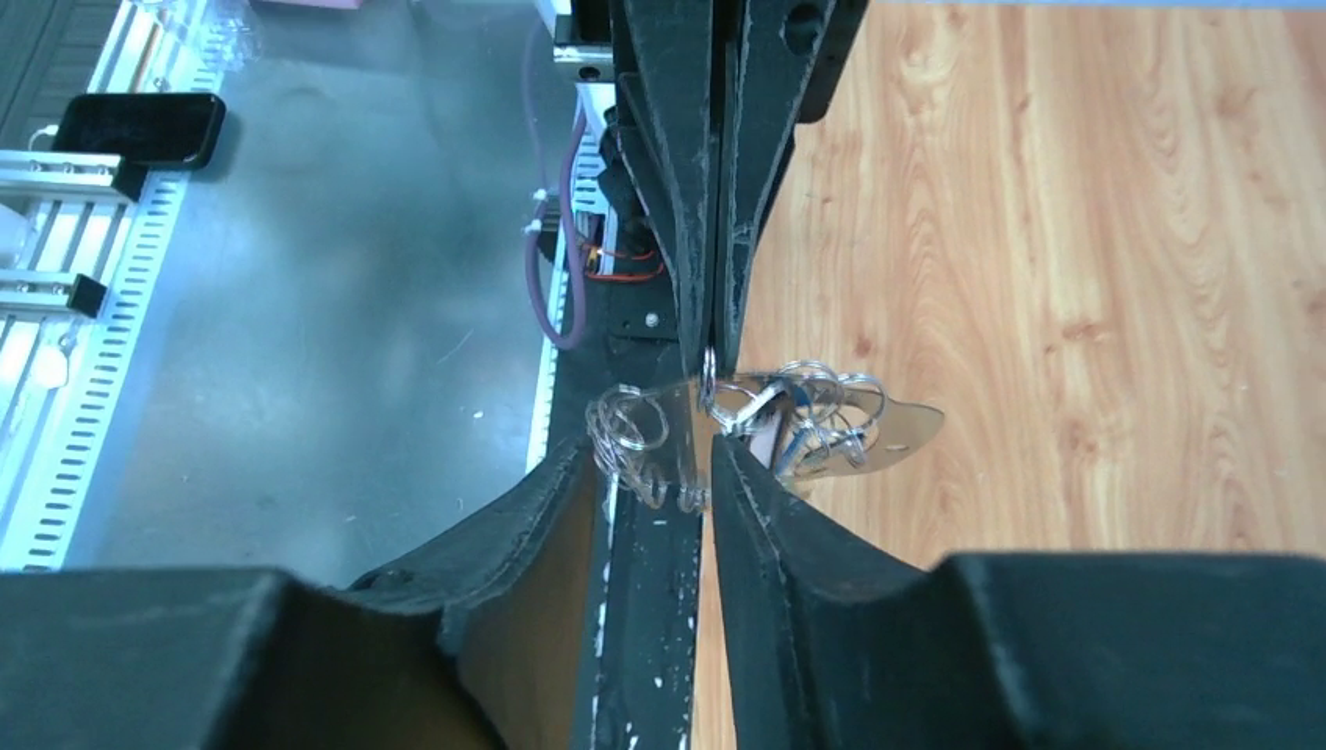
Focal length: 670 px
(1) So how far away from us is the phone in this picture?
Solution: Close to 58.9 cm.
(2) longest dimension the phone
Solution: Roughly 14.8 cm.
